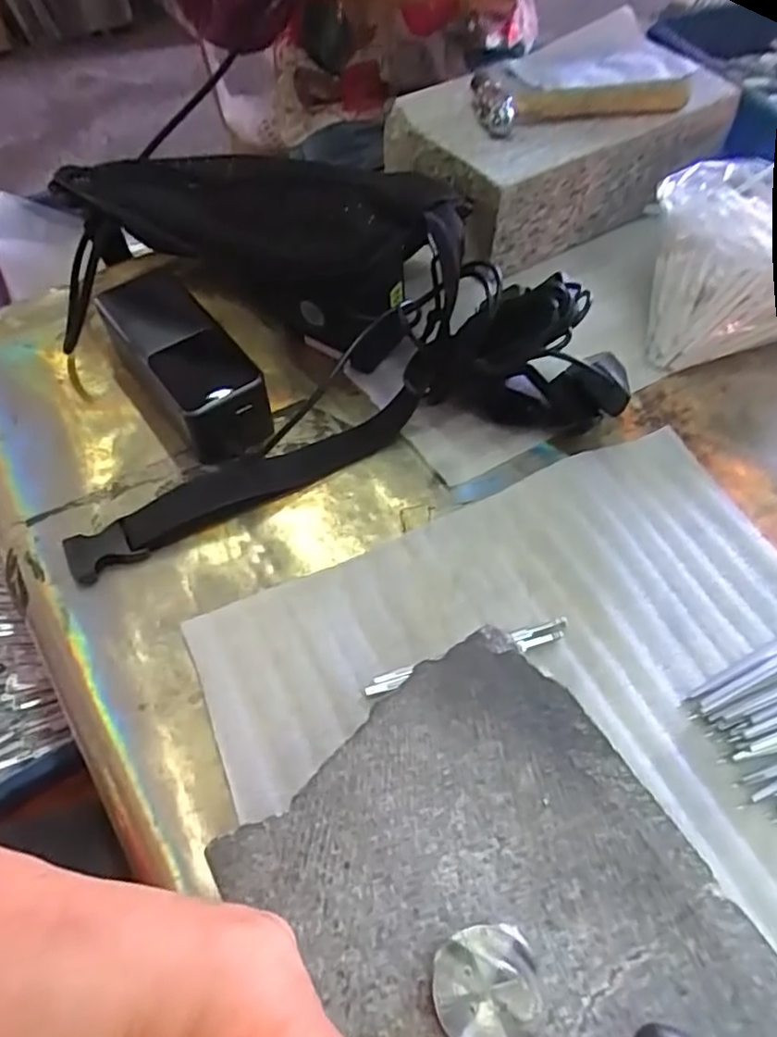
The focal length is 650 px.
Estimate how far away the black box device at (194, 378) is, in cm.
40.7
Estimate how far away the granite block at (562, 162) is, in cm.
51.6
